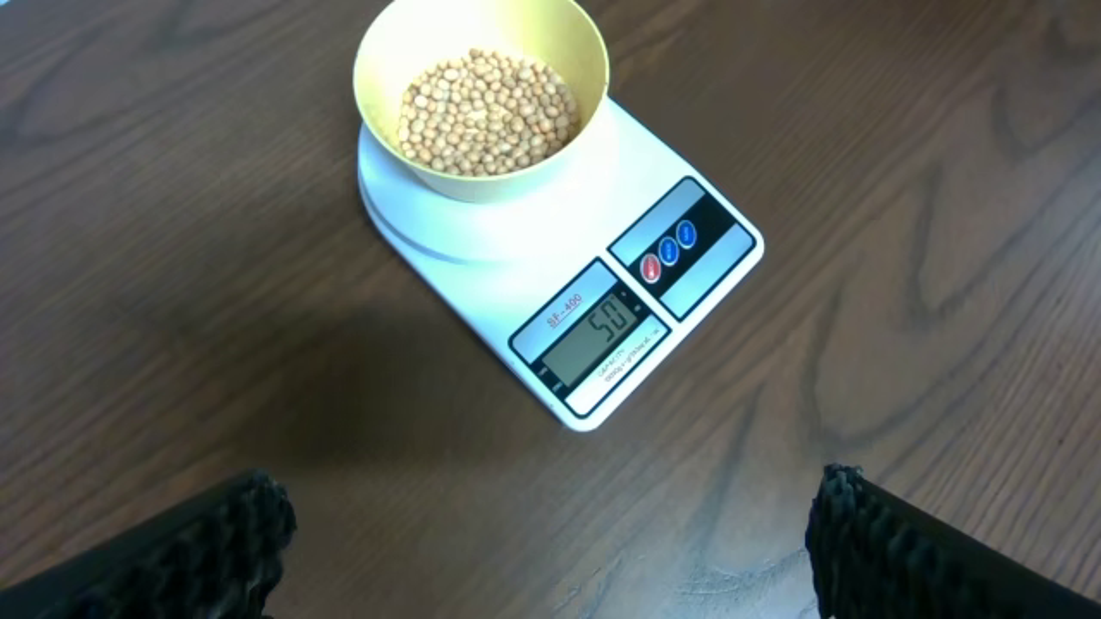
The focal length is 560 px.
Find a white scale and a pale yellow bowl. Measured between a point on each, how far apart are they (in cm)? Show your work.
White scale: pixel (582, 272), depth ≈ 29.3 cm
Pale yellow bowl: pixel (425, 31), depth ≈ 28.8 cm
Difference in the image plane ≈ 14.9 cm
Depth difference = 29.3 - 28.8 = 0.5 cm
Total distance = √(difference in the image plane² + depth difference²) = √(14.9² + 0.5²) = 14.9 cm
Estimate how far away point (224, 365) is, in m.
0.294
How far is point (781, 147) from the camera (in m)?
0.347
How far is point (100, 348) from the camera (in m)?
0.296
